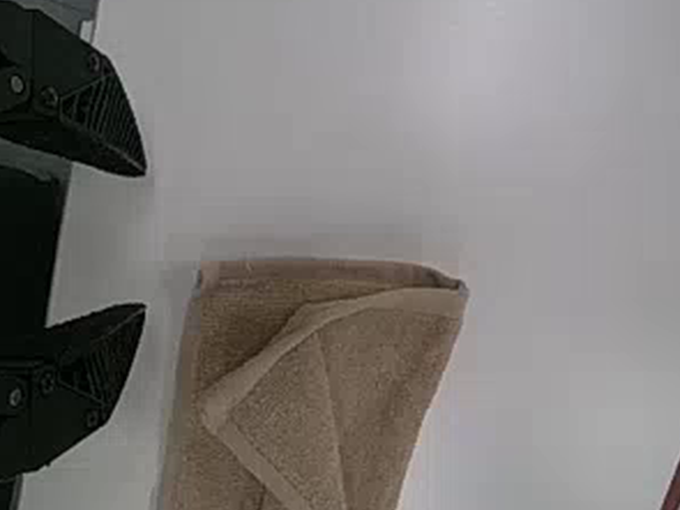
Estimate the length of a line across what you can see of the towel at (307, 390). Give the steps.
True span ≈ 13.9 cm
Opposite edges: (178, 390), (434, 390)
Span in pixels = 434 - 178 = 256 px
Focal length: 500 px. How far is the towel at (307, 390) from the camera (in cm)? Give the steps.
Depth = focal length · true span / span in pixels = 500 · 13.9 / 256 = 27.1 cm
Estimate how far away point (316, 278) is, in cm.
24.6
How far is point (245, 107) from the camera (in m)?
0.223
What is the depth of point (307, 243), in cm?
25.4
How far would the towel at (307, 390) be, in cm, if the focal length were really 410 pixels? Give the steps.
Depth = focal length · true span / span in pixels = 410 · 13.9 / 256 = 22.3 cm
